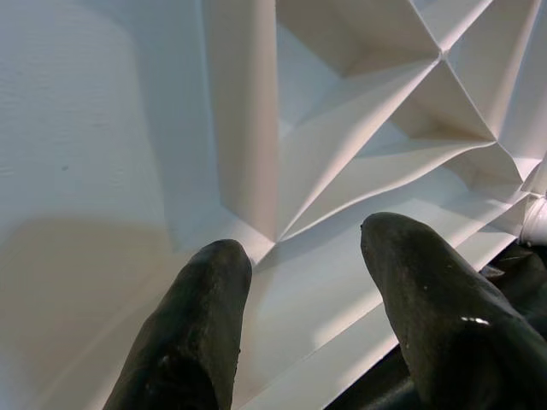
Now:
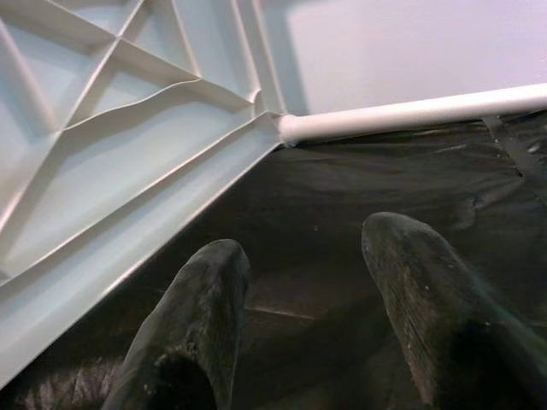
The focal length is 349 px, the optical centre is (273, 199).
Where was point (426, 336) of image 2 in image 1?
on the gripper
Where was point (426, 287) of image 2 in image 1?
on the gripper
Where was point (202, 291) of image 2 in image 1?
on the gripper
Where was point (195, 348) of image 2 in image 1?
on the gripper
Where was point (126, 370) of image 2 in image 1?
on the gripper
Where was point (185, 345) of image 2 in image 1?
on the gripper
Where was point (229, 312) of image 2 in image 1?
on the gripper
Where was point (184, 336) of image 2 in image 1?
on the gripper
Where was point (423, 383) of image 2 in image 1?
on the gripper
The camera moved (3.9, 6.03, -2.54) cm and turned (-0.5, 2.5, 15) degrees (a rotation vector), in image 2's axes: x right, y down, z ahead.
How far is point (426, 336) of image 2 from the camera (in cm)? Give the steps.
Match in image 1: it moves with the camera, so can't triangulate
Depth by eye ≈ 6.4 cm
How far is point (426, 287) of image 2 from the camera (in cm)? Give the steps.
Match in image 1: it moves with the camera, so can't triangulate
Depth by eye ≈ 6.5 cm
